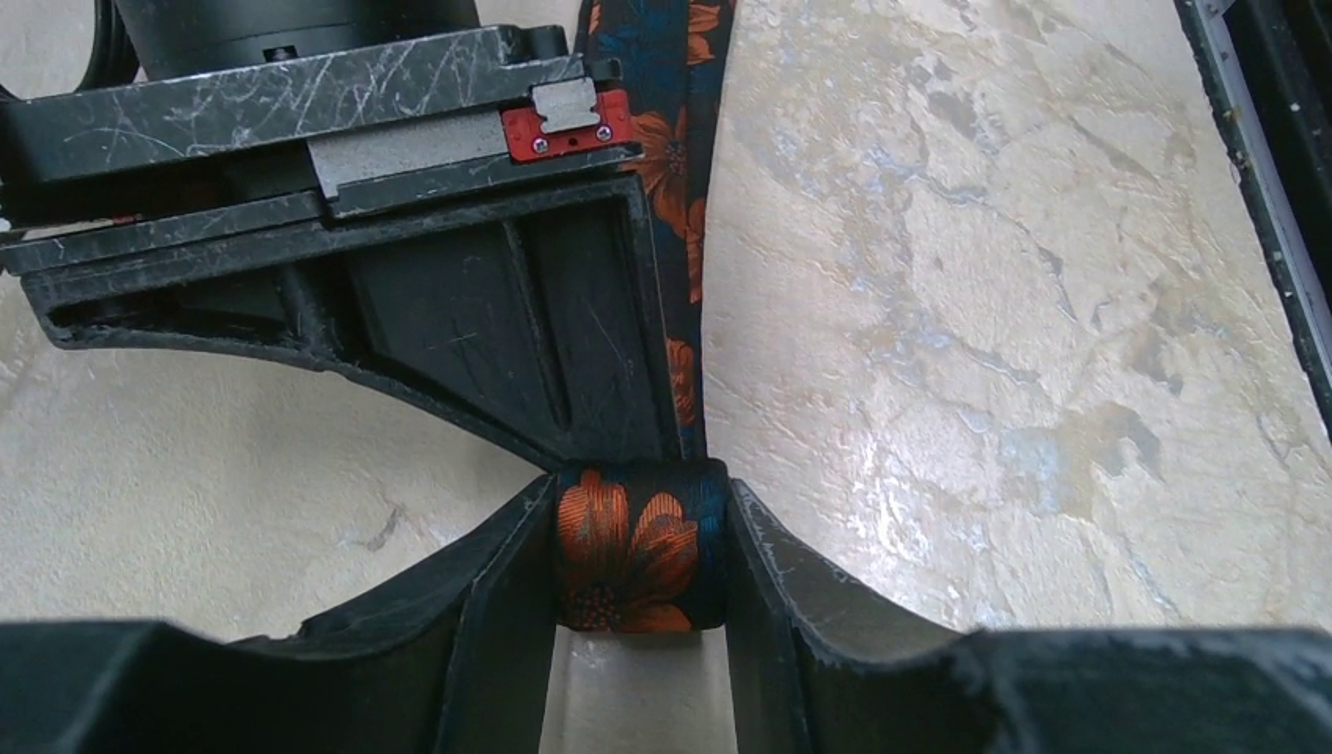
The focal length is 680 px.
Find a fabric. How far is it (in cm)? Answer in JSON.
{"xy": [640, 558], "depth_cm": 12.9}
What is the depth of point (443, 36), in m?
0.096
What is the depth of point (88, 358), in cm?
17.9
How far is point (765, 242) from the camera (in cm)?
20.7
